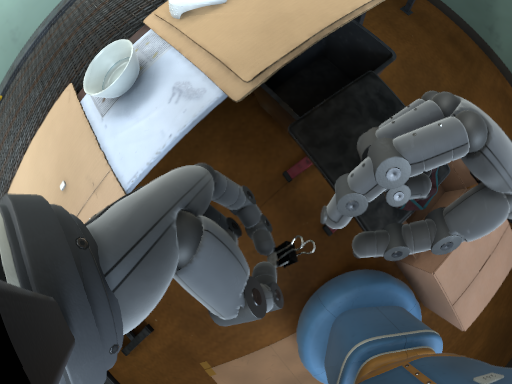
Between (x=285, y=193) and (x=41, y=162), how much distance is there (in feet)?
2.939

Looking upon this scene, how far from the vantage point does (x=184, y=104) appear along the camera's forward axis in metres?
0.301

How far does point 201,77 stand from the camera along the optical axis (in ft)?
0.990

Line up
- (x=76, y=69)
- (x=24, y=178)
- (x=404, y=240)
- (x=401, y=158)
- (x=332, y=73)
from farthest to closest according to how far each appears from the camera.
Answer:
(x=332, y=73) > (x=76, y=69) > (x=24, y=178) > (x=404, y=240) > (x=401, y=158)

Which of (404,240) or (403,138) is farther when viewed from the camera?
(404,240)

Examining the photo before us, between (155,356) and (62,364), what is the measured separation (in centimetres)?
148.3

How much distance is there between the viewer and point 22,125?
43.2 centimetres

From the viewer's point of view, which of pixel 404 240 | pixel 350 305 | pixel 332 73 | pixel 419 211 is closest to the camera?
pixel 404 240

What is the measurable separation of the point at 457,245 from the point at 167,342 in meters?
1.355

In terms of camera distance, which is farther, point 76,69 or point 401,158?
point 76,69

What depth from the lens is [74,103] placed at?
33.8 cm

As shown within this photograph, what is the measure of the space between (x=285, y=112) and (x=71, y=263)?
801mm

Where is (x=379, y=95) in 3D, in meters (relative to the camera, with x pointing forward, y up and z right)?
(0.546, 0.274, 0.350)

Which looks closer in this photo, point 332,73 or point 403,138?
point 403,138

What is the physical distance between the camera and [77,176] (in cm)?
31.4

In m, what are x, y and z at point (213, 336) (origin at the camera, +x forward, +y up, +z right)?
(0.981, -0.726, -0.214)

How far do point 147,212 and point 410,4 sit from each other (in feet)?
6.128

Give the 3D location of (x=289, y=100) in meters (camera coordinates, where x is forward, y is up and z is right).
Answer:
(1.041, 0.443, 0.162)

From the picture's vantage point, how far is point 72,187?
1.031 ft

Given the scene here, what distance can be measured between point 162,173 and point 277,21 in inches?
38.52

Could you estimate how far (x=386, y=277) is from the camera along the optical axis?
77.0 centimetres

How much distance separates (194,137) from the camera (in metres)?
1.095

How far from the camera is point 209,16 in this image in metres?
0.303
